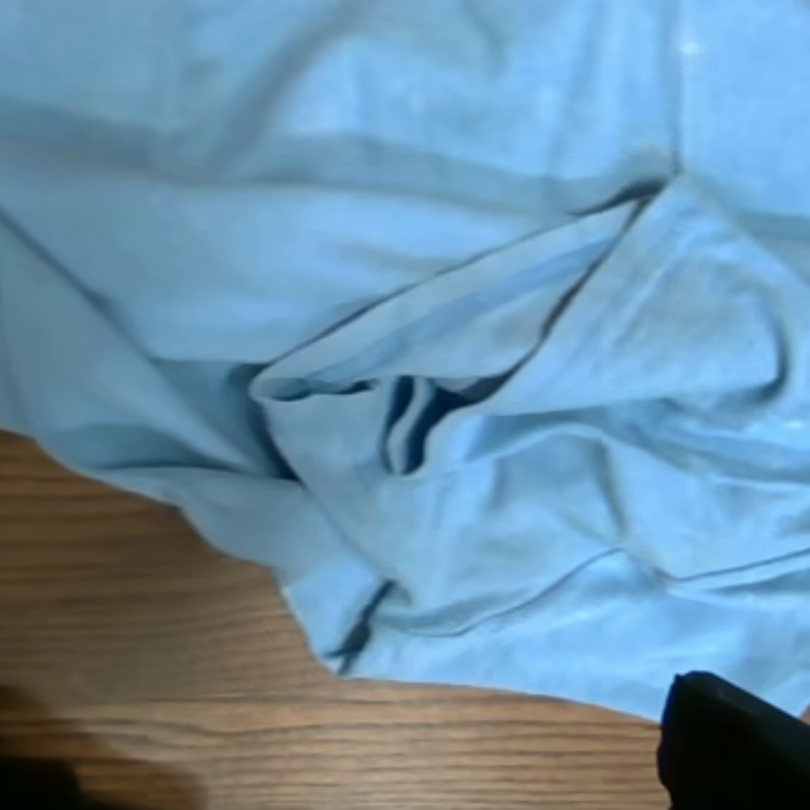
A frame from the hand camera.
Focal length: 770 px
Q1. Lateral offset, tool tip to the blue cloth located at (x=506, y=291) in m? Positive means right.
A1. 0.065

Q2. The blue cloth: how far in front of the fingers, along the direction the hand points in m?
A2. 0.169

